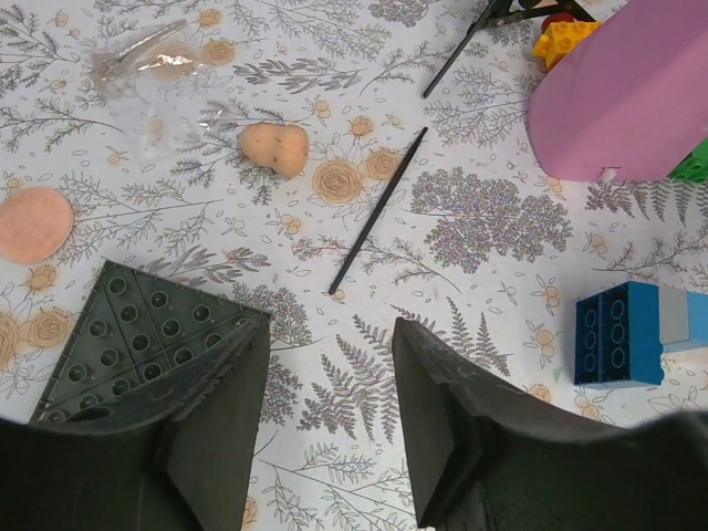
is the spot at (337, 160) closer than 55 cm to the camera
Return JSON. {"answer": true}
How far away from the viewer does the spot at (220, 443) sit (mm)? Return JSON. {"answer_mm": 87}
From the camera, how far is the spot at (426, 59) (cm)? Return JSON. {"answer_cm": 42.7}
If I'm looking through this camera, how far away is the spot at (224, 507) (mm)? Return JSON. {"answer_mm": 89}
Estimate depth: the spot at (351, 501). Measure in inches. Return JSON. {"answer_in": 12.3}
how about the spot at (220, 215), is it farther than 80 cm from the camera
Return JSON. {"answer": false}
